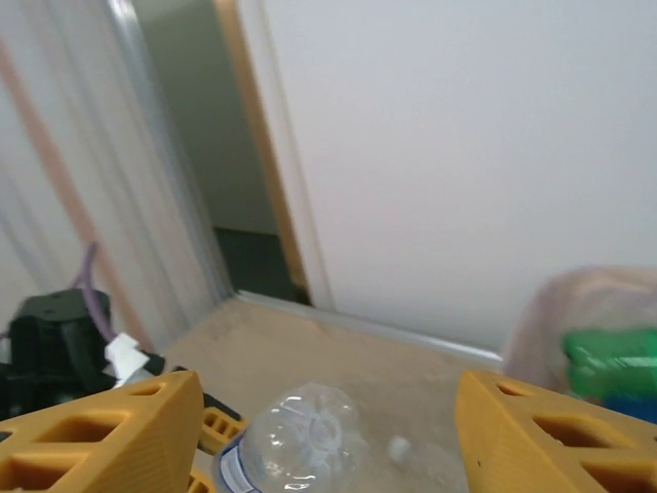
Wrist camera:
How much farther forward along the approach axis is the green bottle than the fingertips (centimeters)?
=> 19.7 cm
